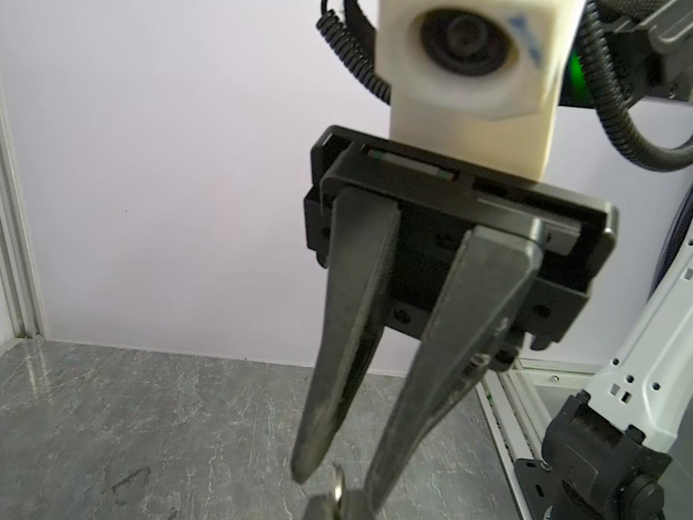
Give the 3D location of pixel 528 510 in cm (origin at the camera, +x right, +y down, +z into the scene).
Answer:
(19.1, 24.8, 47.1)

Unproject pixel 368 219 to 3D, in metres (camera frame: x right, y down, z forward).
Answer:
(0.006, -0.012, 0.137)

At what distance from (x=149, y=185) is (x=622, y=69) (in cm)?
60.7

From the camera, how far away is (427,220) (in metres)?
0.14

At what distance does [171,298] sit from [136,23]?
37.0 centimetres

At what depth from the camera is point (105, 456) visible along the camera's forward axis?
1.590 feet

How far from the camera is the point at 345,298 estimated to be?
0.423 ft

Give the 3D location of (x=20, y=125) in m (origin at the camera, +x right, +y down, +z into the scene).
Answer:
(-0.473, -0.181, 0.621)

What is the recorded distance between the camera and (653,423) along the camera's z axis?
1.161 feet

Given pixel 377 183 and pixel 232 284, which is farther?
pixel 232 284

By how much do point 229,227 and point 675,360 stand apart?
543mm

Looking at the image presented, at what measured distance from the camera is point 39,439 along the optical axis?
0.50 meters

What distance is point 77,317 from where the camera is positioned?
2.356ft

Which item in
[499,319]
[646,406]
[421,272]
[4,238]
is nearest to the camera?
[499,319]

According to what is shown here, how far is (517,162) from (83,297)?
75.0 cm

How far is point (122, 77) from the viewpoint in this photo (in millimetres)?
596

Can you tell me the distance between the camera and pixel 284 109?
1.978 feet

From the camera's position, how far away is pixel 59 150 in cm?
63.1

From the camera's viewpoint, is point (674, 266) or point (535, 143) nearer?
point (535, 143)

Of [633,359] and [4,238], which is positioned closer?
[633,359]

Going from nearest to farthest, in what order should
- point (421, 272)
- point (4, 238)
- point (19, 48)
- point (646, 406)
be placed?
point (421, 272)
point (646, 406)
point (19, 48)
point (4, 238)

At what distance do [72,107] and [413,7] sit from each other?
0.69 metres

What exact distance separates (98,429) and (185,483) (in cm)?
14.5
